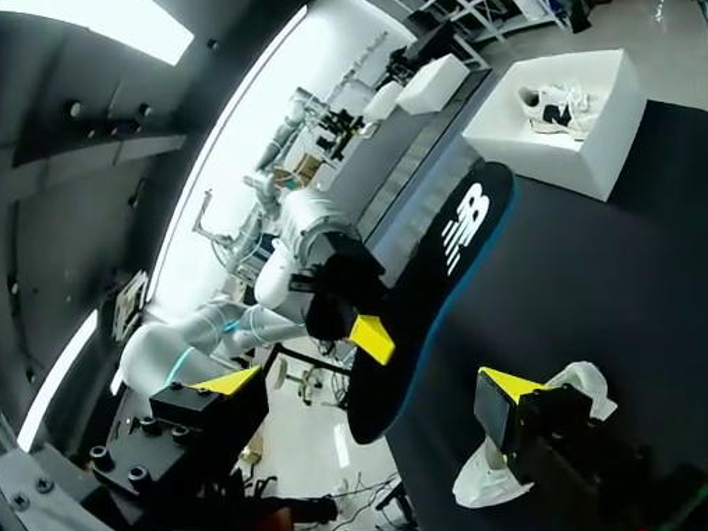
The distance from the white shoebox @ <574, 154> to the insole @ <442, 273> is 0.37 m.
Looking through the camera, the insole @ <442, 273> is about 0.19 m away.
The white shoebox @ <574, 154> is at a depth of 0.34 m.
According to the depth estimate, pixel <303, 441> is 2.43 m from the camera.
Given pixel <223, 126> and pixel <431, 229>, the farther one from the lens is pixel <223, 126>.
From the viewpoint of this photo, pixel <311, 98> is 1.36 m away.
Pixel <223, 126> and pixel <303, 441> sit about 4.43 m from each other.
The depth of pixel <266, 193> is 1.36 m.
